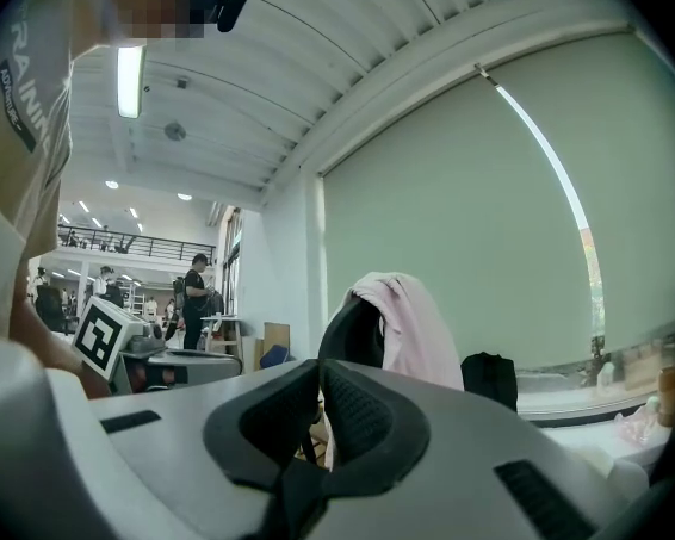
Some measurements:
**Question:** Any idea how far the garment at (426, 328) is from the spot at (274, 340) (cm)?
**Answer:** approx 198.2 cm

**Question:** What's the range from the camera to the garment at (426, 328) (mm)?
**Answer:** Maybe 246 mm.

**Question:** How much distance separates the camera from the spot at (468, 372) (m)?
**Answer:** About 0.725 m from the camera.

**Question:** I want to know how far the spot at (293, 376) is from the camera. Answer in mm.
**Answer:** Estimated at 86 mm.

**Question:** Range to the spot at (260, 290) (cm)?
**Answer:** Around 236.4 cm.

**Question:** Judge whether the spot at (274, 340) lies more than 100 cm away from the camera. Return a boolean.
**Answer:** true

